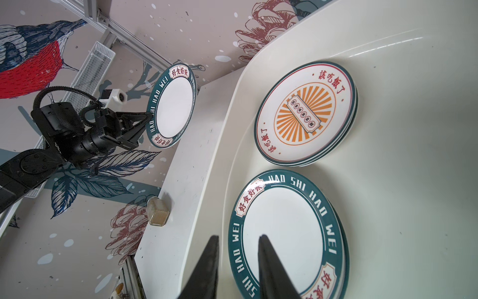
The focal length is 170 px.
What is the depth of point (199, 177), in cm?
50.4
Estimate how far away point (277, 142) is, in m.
0.310
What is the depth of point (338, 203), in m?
0.222
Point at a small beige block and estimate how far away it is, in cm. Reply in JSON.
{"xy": [156, 210], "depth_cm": 53.2}
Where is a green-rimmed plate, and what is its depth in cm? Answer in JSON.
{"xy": [282, 208], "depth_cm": 26.2}
